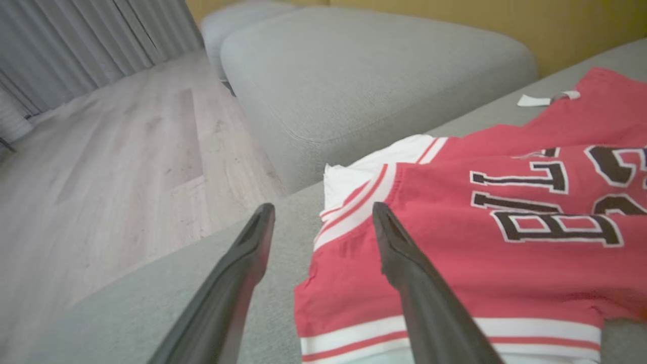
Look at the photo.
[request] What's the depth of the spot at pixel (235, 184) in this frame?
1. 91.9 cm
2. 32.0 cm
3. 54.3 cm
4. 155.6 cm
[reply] 1.
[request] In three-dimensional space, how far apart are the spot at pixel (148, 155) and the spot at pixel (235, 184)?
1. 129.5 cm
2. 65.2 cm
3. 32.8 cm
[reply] 2.
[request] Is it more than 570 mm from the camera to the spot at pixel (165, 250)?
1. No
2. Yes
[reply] 2.
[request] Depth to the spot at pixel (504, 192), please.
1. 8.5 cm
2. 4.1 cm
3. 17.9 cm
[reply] 3.
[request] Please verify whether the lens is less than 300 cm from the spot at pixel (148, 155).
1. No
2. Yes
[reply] 2.
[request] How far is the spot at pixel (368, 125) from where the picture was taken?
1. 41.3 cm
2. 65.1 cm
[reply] 1.
